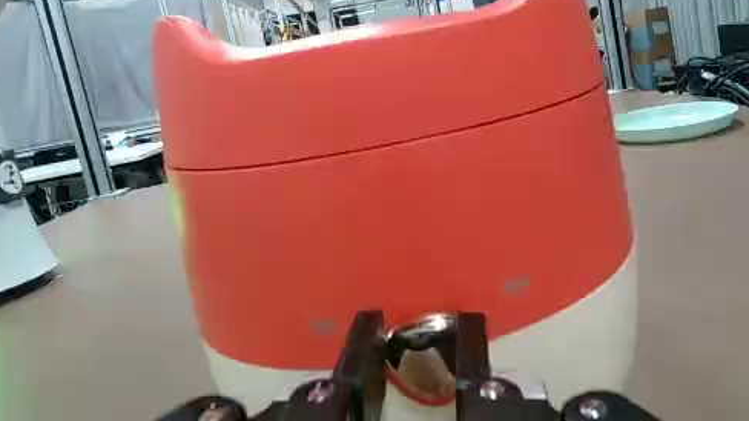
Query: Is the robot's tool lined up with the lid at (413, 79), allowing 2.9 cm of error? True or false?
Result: false
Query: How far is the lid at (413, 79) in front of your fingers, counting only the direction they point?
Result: 1.5 cm
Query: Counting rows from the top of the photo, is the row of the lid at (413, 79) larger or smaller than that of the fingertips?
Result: smaller
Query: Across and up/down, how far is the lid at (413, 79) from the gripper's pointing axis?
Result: 0.4 cm to the left / 6.7 cm up
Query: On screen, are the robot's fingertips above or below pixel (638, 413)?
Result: above
